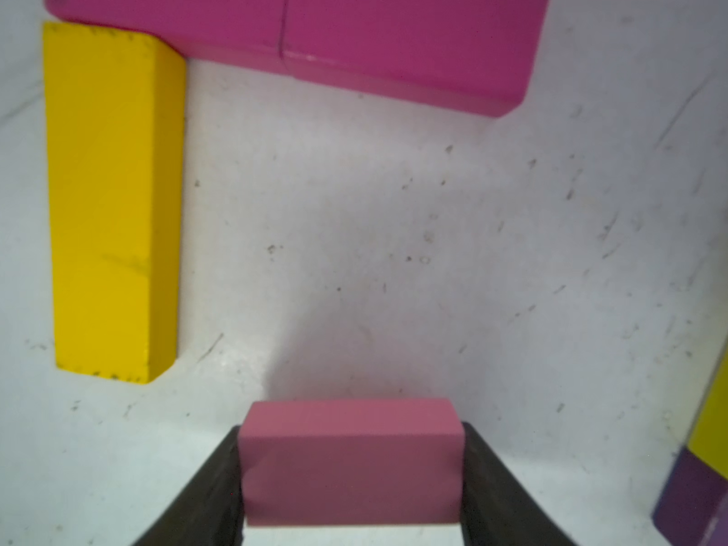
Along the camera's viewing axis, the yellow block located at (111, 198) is 82 mm out.
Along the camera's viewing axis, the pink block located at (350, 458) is 85 mm out.
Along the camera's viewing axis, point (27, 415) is 110 mm out.
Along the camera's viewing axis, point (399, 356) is 106 mm out.
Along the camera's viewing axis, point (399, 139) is 92 mm out.
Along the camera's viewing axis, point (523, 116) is 91 mm out.
